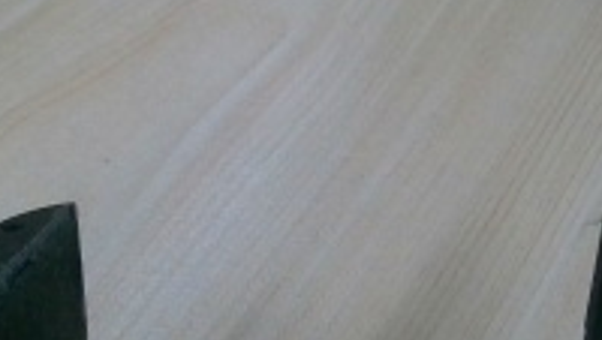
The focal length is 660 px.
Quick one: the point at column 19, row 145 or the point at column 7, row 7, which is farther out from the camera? The point at column 7, row 7
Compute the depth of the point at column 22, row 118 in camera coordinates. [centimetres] 16.1 cm
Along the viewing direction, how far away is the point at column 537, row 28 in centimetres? 19.2 cm
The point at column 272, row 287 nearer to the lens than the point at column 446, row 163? Yes
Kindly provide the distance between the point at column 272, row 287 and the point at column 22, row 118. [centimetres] 7.6 cm
